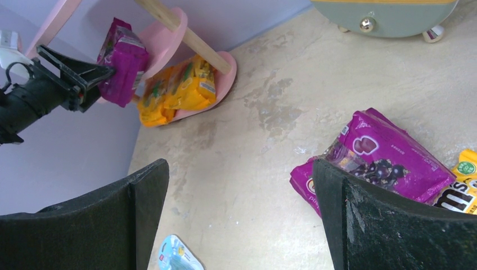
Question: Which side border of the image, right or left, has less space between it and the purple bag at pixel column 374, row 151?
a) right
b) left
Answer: a)

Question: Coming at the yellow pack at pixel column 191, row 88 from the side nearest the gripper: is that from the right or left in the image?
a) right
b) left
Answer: a)

